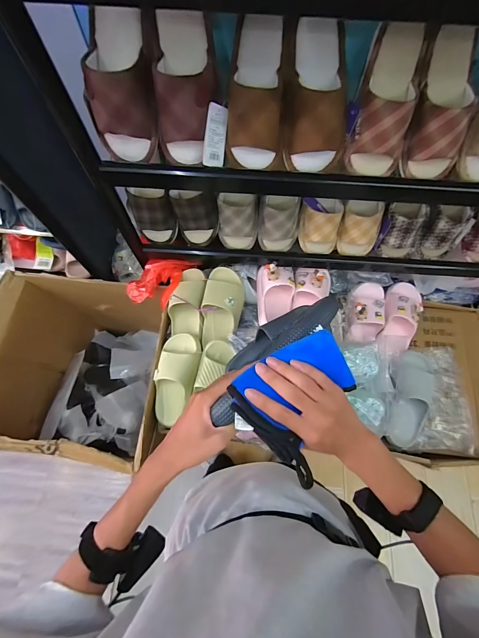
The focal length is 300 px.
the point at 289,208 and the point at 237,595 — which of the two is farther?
the point at 289,208

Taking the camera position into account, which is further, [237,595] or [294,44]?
[294,44]

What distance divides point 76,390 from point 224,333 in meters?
0.739

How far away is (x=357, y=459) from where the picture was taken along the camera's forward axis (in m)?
0.396

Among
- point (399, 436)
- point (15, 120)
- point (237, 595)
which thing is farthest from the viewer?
point (399, 436)

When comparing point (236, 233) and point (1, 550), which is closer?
point (236, 233)

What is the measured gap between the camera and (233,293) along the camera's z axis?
2.558 feet

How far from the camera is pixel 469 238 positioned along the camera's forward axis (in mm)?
759

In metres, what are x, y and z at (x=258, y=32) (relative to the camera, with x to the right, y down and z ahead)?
(0.031, -0.454, 0.472)

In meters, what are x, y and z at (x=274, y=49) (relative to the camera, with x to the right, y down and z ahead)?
(0.056, -0.431, 0.476)

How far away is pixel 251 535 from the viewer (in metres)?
0.349

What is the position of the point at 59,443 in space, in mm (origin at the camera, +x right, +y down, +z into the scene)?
(-434, 301, 719)

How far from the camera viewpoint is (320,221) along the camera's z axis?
0.709m

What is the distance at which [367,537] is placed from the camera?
479 mm

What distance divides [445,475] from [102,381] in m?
1.684

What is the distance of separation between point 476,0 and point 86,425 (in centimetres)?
137.5

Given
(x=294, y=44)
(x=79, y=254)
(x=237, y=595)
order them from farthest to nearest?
(x=79, y=254) → (x=294, y=44) → (x=237, y=595)

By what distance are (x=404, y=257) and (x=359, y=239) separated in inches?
6.13

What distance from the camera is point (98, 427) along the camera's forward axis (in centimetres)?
110.4

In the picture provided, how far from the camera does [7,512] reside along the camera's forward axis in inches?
58.59

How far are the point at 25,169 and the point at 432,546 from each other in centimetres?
96.4

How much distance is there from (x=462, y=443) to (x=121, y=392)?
107.4 centimetres

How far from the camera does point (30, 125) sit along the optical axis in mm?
643
